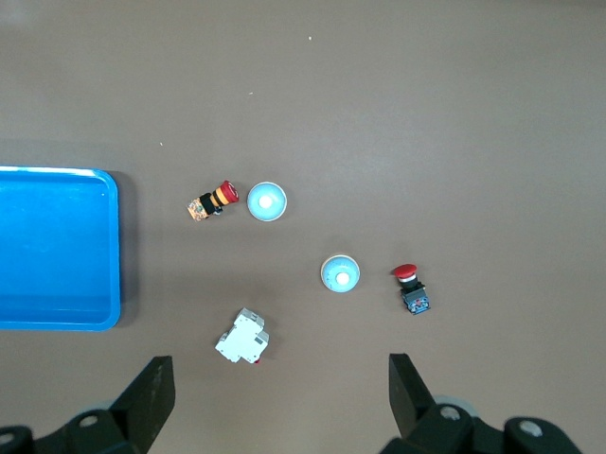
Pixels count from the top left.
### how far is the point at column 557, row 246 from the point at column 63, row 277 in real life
33.2 inches

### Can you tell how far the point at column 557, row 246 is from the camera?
24.7 inches

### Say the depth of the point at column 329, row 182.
24.0 inches

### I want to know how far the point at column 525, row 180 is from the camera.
24.2 inches

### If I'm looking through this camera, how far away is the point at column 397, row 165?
23.9 inches

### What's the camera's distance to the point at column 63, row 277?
24.1 inches

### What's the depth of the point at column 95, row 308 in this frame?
24.3 inches

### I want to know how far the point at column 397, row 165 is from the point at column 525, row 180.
8.7 inches

